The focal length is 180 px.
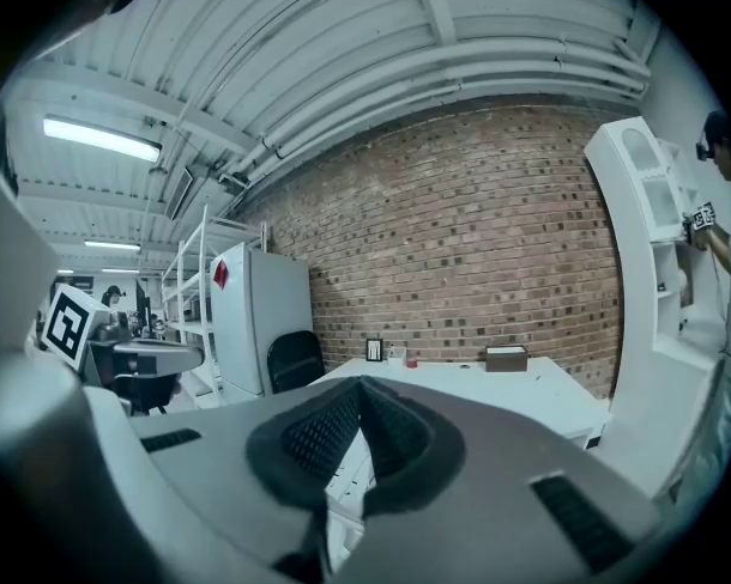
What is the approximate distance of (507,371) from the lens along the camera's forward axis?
68.7 cm

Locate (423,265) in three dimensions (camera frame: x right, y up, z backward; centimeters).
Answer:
(34.2, 15.8, -103.2)

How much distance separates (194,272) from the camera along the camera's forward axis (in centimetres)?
221.4

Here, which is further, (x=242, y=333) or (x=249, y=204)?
(x=249, y=204)

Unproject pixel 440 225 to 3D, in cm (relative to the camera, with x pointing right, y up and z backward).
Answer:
(44.0, 38.8, -98.3)

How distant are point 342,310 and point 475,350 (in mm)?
886

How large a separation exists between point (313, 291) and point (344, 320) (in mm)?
354

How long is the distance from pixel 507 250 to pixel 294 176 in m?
1.845

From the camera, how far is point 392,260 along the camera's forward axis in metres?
1.114

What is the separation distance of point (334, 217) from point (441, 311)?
1.000 meters

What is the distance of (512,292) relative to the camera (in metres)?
0.823

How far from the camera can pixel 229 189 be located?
1.583 meters

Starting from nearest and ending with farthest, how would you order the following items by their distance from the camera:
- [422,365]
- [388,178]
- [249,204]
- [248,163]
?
1. [422,365]
2. [388,178]
3. [248,163]
4. [249,204]

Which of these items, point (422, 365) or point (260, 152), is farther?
point (260, 152)

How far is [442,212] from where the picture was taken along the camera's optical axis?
973mm

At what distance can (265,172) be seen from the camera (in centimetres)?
140.4

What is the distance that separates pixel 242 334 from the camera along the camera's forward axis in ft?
2.721

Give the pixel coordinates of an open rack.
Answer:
(198, 291)
